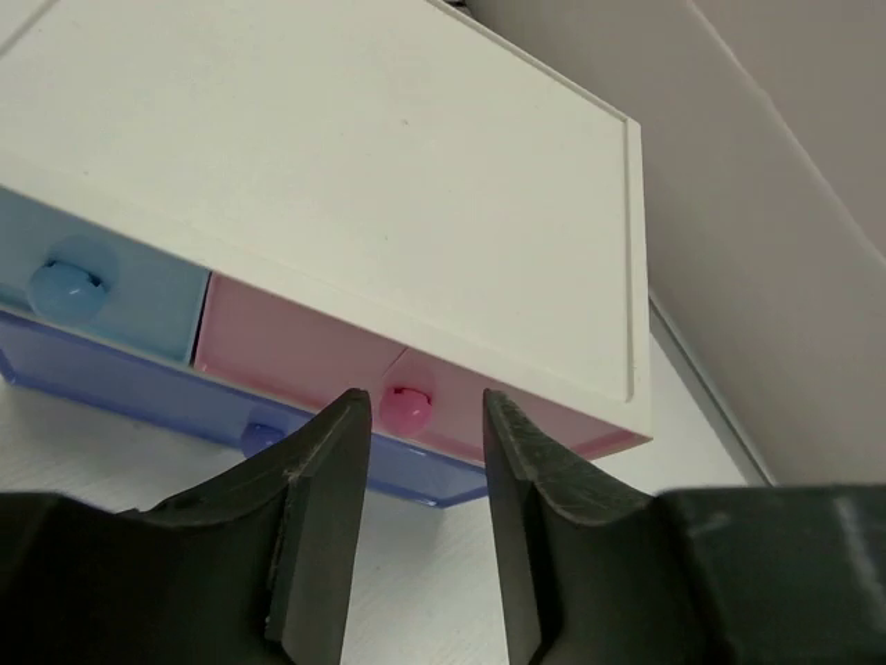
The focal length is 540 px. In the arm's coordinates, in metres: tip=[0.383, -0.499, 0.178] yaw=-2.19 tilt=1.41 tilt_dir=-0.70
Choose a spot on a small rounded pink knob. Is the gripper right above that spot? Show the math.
Small rounded pink knob: at (404, 409)
Where the gripper would land: (420, 403)
Error right in the image ≈ 0.010 m, ignoring height (the point only appears left of the landing spot because of the viewpoint)
Error up in the image ≈ 0.013 m
Image right, in the arm's axes = (cos(yaw), sin(yaw)) = (cos(-2.19), sin(-2.19)) = (-0.580, -0.814)
Image up, in the arm's axes = (-sin(yaw), cos(yaw)) = (0.814, -0.580)
Move = error right × image right + error up × image up = 0.010 × (-0.580, -0.814) + 0.013 × (0.814, -0.580) = (0.005, -0.016) m
New position = tip + move = (0.383, -0.499) + (0.005, -0.016) = (0.388, -0.515) m
Length of the move = √(0.005² + (-0.016)²) = 0.017 m
Lined up (within 0.02 m)? 0.017 < 0.02, so yes
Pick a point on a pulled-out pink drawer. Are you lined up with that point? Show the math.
Pulled-out pink drawer: at (263, 342)
Where the gripper would land: (420, 403)
Error right in the image ≈ -0.041 m
Error up in the image ≈ 0.025 m
Image right, in the arm's axes = (cos(yaw), sin(yaw)) = (cos(-2.19), sin(-2.19)) = (-0.580, -0.814)
Image up, in the arm's axes = (-sin(yaw), cos(yaw)) = (0.814, -0.580)
Move = error right × image right + error up × image up = -0.041 × (-0.580, -0.814) + 0.025 × (0.814, -0.580) = (0.044, 0.019) m
New position = tip + move = (0.383, -0.499) + (0.044, 0.019) = (0.427, -0.480) m
Length of the move = √(0.044² + 0.019²) = 0.048 m
Lined up (within 0.02 m)? 0.048 ≥ 0.02, so no
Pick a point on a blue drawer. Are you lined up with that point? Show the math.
Blue drawer: at (44, 359)
Where the gripper would land: (420, 403)
Error right in the image ≈ -0.115 m
Error up in the image ≈ 0.039 m
Image right, in the arm's axes = (cos(yaw), sin(yaw)) = (cos(-2.19), sin(-2.19)) = (-0.580, -0.814)
Image up, in the arm's axes = (-sin(yaw), cos(yaw)) = (0.814, -0.580)
Move = error right × image right + error up × image up = -0.115 × (-0.580, -0.814) + 0.039 × (0.814, -0.580) = (0.098, 0.071) m
New position = tip + move = (0.383, -0.499) + (0.098, 0.071) = (0.481, -0.428) m
Length of the move = √(0.098² + 0.071²) = 0.121 m
Lined up (within 0.02 m)? 0.121 ≥ 0.02, so no
